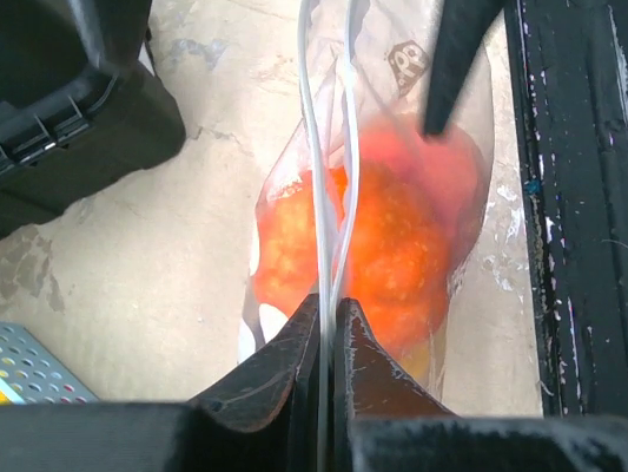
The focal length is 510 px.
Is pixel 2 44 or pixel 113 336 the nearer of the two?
pixel 2 44

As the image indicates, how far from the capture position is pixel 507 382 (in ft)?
1.047

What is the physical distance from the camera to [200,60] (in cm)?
45.3

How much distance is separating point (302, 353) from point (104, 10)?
3.57 inches

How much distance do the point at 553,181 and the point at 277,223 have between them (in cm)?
23.7

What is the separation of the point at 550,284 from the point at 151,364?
0.294m

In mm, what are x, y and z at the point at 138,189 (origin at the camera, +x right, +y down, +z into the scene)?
(-146, -39, 439)

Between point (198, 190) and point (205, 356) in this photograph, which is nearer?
point (205, 356)

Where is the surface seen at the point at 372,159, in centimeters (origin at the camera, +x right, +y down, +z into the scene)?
(2.1, -2.7, 18.1)

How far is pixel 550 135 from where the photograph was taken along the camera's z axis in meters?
0.345

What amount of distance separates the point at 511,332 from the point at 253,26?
1.082 feet

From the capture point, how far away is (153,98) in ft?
1.262

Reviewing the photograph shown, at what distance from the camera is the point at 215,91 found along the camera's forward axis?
44.1 cm

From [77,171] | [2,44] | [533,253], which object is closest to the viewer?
[2,44]

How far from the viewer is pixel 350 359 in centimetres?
9.5

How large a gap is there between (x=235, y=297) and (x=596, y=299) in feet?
0.827

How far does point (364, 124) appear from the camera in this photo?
7.05 inches

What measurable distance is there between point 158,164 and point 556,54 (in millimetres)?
326

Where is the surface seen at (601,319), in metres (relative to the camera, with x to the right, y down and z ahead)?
(0.182, 0.053, 0.307)

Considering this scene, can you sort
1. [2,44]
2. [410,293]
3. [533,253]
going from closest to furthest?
[410,293] < [2,44] < [533,253]

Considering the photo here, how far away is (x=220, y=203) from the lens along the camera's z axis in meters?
0.412

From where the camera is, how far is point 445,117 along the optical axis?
106 mm
